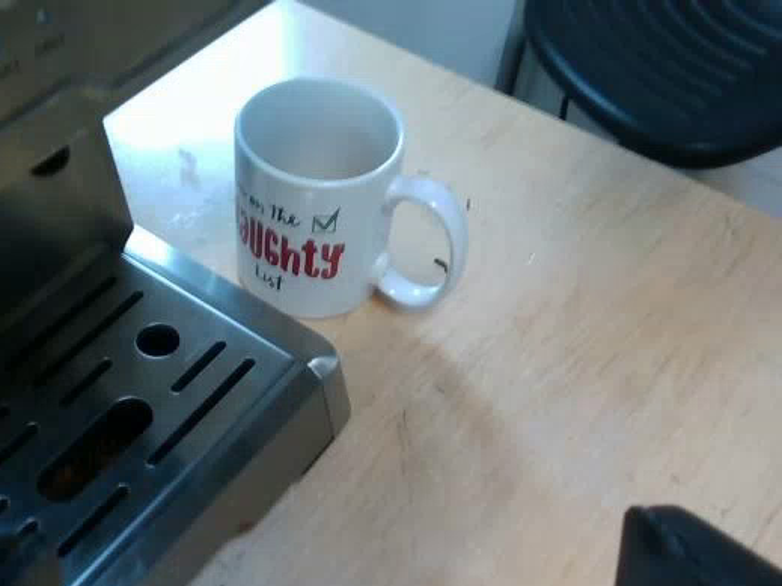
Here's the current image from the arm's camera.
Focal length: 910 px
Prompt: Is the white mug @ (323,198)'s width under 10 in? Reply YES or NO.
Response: YES

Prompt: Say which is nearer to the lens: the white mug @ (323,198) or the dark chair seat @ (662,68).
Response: Looks like the white mug.

